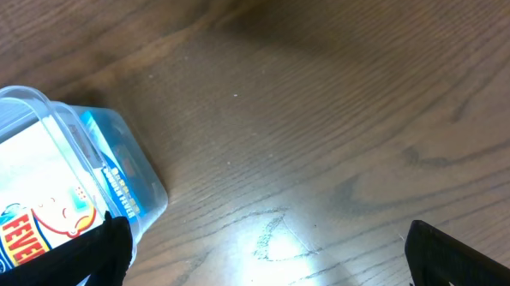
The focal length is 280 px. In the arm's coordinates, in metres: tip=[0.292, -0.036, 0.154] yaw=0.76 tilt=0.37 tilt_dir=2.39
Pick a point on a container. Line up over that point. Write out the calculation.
Container: at (87, 154)
Going straight down, the gripper lands at: (273, 166)
Offset right in the picture ≈ -0.138 m
Offset up in the picture ≈ 0.016 m
Picture right, in the arm's axes = (cos(yaw), sin(yaw)) = (cos(0.76), sin(0.76)) = (0.725, 0.689)
Picture up, in the arm's axes = (-sin(yaw), cos(yaw)) = (-0.689, 0.725)
Move = offset right × picture right + offset up × picture up = -0.138 × (0.725, 0.689) + 0.016 × (-0.689, 0.725) = (-0.111, -0.083) m
New position = tip + move = (0.292, -0.036) + (-0.111, -0.083) = (0.181, -0.119) m
Length of the move = √((-0.111)² + (-0.083)²) = 0.139 m
Lined up before moving (within 0.02 m)? 0.139 ≥ 0.02, so no
